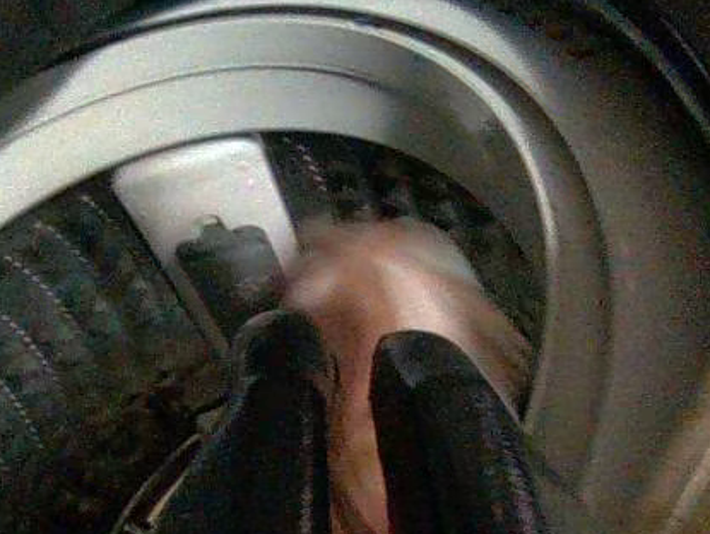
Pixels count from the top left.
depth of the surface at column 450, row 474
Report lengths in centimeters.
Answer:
6.6
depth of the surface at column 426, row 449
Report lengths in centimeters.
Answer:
7.0
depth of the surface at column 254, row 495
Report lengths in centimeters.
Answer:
6.2
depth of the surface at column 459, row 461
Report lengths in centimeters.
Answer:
6.7
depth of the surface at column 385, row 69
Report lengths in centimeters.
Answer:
30.3
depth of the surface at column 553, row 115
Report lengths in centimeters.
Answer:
25.4
